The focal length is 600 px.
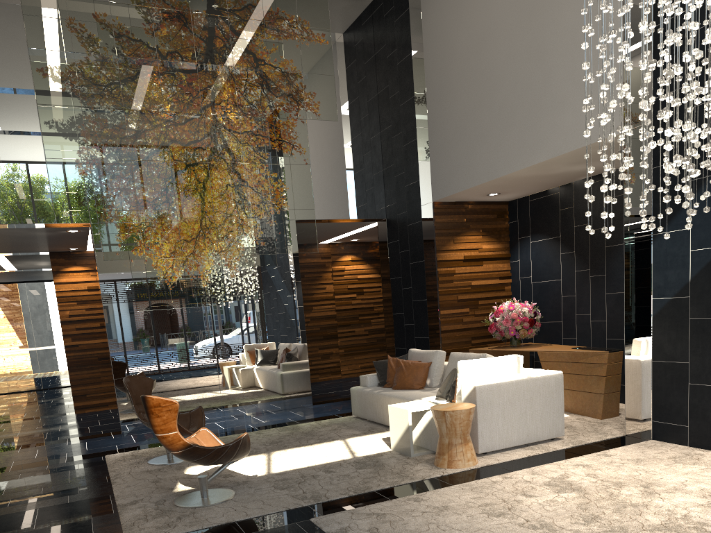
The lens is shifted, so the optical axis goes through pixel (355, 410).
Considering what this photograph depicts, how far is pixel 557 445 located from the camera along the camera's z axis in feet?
18.5

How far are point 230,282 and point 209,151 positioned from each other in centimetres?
159

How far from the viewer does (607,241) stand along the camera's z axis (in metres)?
7.28

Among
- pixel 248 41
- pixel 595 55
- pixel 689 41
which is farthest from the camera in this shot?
pixel 248 41

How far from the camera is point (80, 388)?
10589mm

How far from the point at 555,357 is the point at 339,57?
5.56 m

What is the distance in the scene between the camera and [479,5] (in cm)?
685

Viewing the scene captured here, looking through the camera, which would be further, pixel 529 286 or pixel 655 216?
pixel 529 286

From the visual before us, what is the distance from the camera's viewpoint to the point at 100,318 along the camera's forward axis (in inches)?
417

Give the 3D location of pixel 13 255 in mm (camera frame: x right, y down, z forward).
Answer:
(-5853, -2646, 10247)

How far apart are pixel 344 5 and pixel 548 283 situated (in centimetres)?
509

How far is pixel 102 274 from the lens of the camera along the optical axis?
7875 mm

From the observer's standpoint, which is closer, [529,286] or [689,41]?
[689,41]

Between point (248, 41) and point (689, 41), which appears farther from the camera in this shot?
point (248, 41)

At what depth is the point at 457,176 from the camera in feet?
25.2

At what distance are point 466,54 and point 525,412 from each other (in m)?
4.57

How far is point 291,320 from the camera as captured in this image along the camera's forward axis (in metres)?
9.04

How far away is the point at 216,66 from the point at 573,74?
13.8 ft

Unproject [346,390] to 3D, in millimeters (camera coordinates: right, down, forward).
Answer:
(-157, -359, 10798)

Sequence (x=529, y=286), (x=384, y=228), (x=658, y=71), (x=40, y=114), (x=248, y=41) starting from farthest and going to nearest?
(x=384, y=228) > (x=529, y=286) > (x=248, y=41) > (x=40, y=114) > (x=658, y=71)

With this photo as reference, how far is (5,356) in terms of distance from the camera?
15.4 meters

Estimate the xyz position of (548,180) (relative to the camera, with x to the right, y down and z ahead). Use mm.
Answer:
(2400, -2849, 7430)

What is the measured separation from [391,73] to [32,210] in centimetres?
532
